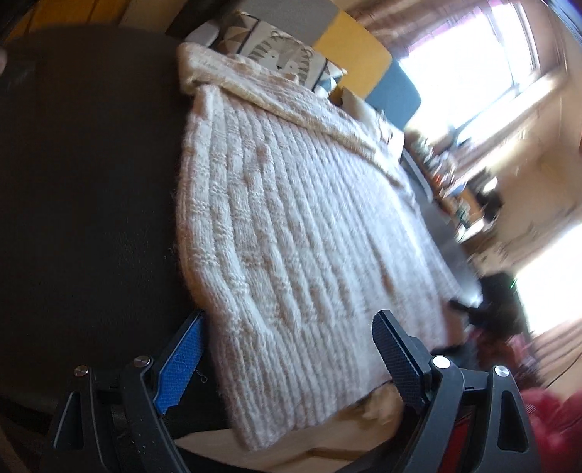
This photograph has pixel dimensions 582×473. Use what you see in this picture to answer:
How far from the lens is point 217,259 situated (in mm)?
137

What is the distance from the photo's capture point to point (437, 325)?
0.896 ft

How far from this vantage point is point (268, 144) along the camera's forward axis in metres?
0.25

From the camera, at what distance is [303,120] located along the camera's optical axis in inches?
12.78

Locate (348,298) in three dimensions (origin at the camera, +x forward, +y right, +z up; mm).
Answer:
(191, 49, -52)

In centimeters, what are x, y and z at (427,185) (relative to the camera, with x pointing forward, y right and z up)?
(112.5, 74.8, 28.5)

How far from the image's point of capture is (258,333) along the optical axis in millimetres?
123

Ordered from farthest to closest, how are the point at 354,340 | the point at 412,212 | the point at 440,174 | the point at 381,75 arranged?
the point at 440,174 → the point at 381,75 → the point at 412,212 → the point at 354,340

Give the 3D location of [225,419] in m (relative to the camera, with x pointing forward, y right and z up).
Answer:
(0.102, -0.038, -0.104)

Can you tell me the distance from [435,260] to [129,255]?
44.5 cm

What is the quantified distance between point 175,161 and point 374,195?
293 mm

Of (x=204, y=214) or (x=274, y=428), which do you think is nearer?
(x=274, y=428)

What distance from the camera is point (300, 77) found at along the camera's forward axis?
77.4 cm

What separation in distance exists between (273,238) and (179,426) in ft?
0.47

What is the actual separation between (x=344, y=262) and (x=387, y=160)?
0.42 metres

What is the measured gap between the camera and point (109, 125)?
14.8cm

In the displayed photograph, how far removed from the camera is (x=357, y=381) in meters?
0.15

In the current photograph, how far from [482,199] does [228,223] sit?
2.96m

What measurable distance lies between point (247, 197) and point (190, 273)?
0.09 meters

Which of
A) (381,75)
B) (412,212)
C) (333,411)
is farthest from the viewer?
(381,75)

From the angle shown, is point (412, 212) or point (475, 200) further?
point (475, 200)

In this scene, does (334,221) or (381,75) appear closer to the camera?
(334,221)

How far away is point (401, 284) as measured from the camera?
25.9 cm
